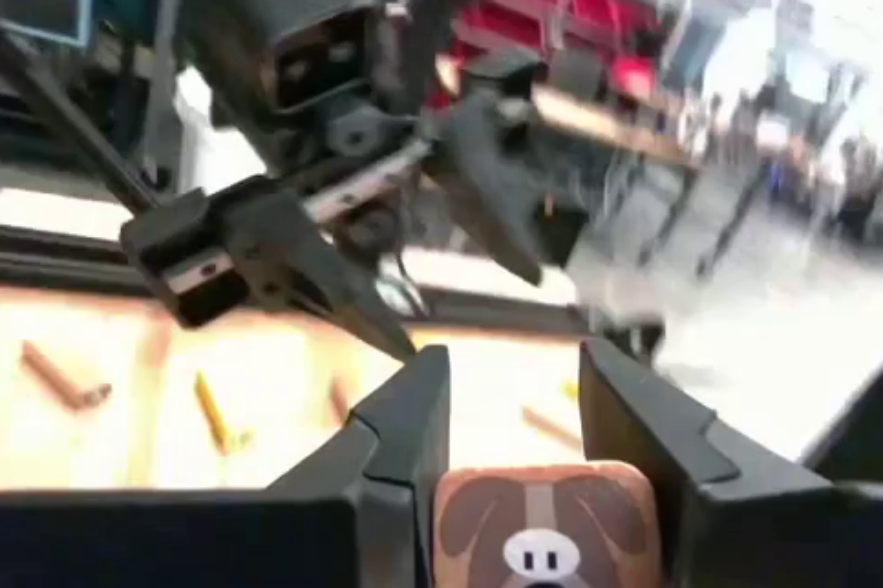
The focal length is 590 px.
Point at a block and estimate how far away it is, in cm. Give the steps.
Position in the image: (536, 525)
Endpoints: (436, 525), (657, 525)
Apparent size = 657 - 436 = 221 px
True size ≈ 2.5 cm
Distance = focal length · true size / apparent size = 590 · 2.5 / 221 = 6.7 cm
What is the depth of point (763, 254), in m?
4.17
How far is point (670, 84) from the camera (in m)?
3.92
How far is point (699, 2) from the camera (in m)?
3.84
